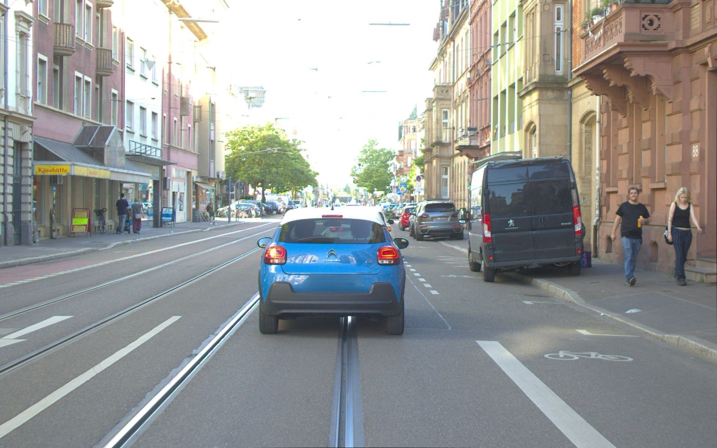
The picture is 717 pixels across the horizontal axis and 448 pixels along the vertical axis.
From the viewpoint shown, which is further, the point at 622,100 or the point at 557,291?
the point at 622,100

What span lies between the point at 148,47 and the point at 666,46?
149 ft

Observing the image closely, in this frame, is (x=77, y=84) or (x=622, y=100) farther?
(x=77, y=84)

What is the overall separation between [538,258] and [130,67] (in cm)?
3983

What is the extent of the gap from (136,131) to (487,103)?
18.7 metres

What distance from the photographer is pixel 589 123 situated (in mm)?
37618

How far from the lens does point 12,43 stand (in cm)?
4129

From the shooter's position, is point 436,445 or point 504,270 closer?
point 436,445

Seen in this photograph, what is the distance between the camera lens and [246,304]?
63.0ft

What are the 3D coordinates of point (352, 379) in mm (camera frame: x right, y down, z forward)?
(-33, 1413, 11342)

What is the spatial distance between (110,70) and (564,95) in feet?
83.9

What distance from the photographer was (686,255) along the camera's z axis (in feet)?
74.4

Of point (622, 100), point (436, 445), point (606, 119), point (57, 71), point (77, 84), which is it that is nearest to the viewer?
point (436, 445)

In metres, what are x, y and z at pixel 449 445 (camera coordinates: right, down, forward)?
(0.61, 1.45, 8.29)

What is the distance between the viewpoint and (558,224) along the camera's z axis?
26008 mm

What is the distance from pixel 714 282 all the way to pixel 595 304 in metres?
3.10

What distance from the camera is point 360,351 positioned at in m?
13.8

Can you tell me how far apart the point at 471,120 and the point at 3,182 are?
136 feet

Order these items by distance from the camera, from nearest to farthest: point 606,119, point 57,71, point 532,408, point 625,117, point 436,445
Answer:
point 436,445, point 532,408, point 625,117, point 606,119, point 57,71

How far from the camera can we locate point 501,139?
5980 centimetres

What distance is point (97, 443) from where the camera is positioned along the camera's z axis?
828 centimetres

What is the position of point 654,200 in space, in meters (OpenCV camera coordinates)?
(6.61, -0.41, 28.29)

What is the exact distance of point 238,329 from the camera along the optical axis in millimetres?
15647
